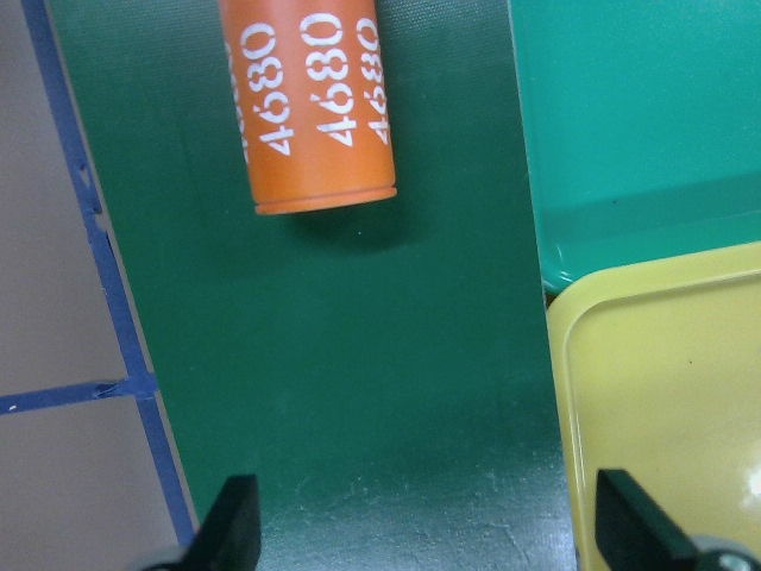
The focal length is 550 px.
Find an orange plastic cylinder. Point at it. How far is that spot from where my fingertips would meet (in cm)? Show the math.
Where the fingertips would meet: pixel (423, 484), depth ≈ 16.0 cm
Orange plastic cylinder: pixel (304, 56), depth ≈ 14.7 cm
Forward = object depth - fingertip depth = 14.7 - 16.0 = -1.3 cm
Right of the fingertips ≈ -3.3 cm
Down from the fingertips ≈ -11.9 cm
Distance = √(forward² + right² + down²) = √((-1.3)² + (-3.3)² + (-11.9)²) = 12.4 cm
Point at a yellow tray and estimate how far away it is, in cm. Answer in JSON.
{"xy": [656, 339], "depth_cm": 28.3}
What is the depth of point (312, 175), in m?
0.15
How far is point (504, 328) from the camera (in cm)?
20.8
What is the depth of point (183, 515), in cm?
30.1
